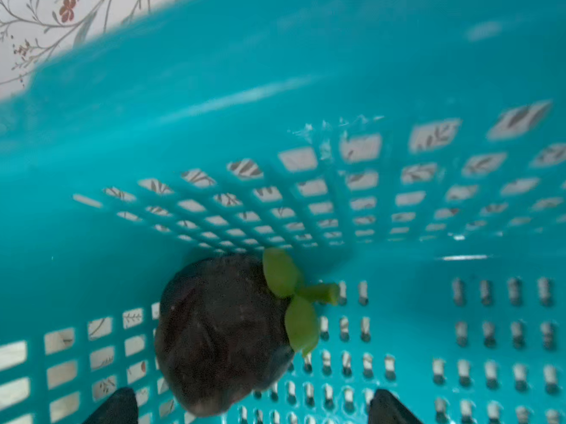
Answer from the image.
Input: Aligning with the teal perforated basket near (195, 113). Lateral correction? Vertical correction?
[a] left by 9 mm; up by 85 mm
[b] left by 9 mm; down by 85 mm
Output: [a]
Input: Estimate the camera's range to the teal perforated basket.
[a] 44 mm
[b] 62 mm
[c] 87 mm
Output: [a]
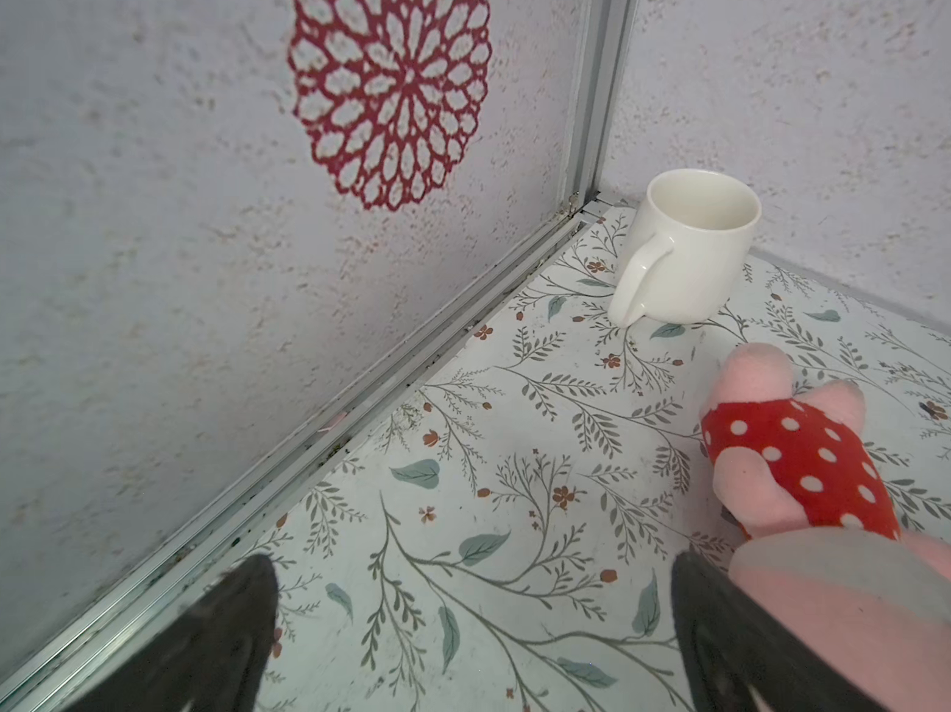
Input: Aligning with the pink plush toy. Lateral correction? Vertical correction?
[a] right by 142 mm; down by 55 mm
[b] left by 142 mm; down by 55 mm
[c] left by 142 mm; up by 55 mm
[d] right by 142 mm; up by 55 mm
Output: [a]
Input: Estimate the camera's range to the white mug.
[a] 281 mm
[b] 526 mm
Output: [a]
